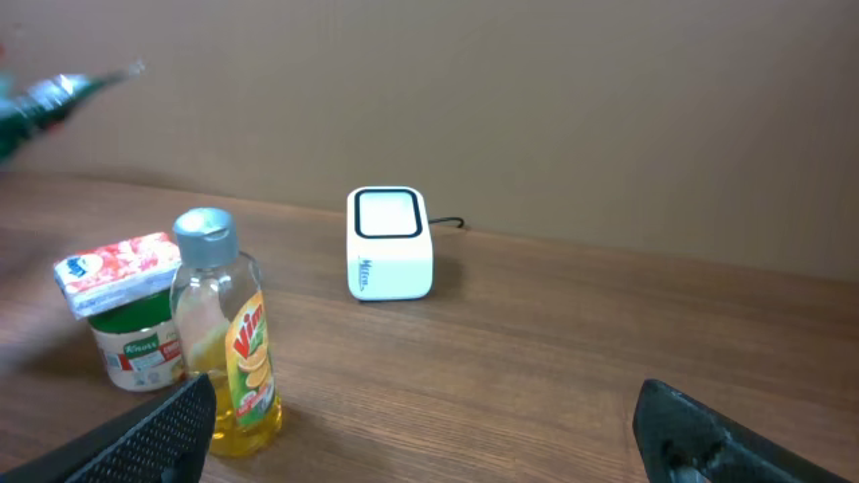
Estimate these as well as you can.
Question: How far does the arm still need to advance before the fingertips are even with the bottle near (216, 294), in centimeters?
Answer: 13.6cm

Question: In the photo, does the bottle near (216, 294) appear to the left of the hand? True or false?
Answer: true

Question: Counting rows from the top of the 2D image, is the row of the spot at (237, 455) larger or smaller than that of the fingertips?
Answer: larger

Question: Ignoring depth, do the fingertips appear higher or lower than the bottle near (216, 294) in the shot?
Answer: lower

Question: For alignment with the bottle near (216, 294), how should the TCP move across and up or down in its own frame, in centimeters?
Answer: left by 11.8cm and down by 5.8cm

